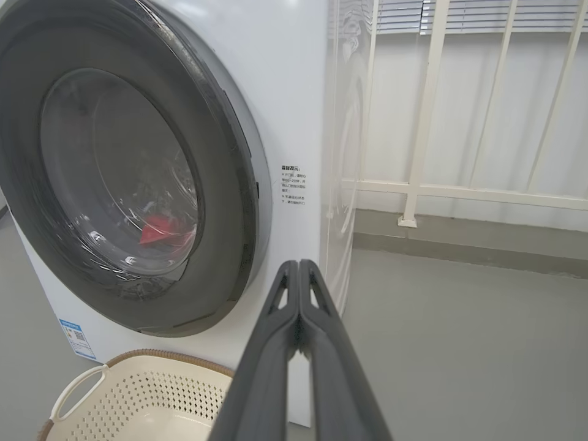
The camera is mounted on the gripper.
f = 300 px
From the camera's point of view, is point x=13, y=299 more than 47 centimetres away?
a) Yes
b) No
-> a) Yes
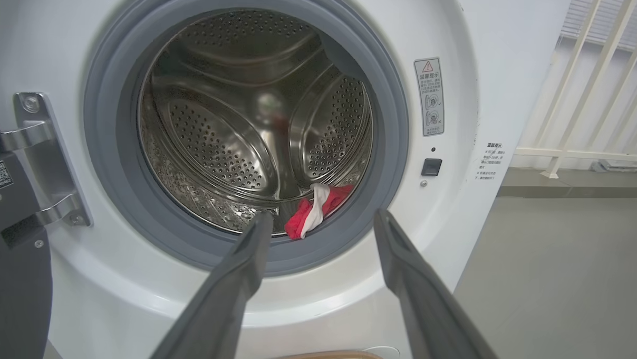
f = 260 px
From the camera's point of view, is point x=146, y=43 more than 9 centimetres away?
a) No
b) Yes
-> b) Yes
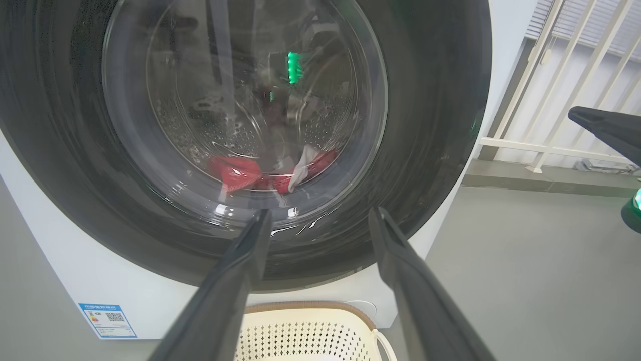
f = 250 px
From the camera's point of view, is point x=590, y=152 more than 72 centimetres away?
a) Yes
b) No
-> a) Yes
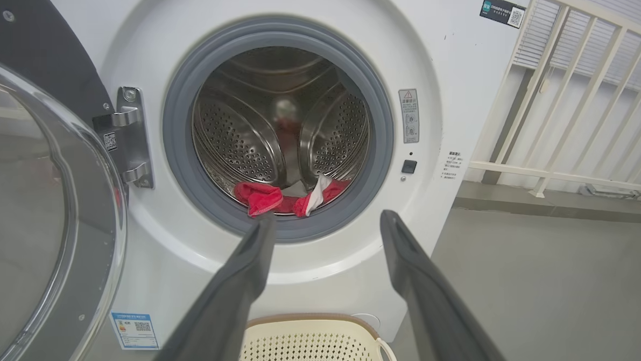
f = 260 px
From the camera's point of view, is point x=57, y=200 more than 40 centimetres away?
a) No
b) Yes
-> a) No
